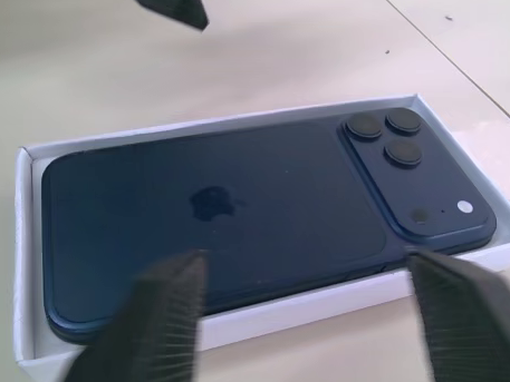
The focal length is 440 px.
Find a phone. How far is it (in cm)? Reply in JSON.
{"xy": [334, 195], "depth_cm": 17.1}
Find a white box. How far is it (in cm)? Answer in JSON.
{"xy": [44, 356], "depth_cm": 13.2}
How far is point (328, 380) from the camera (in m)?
0.140
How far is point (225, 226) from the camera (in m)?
0.157
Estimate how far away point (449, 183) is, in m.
0.174
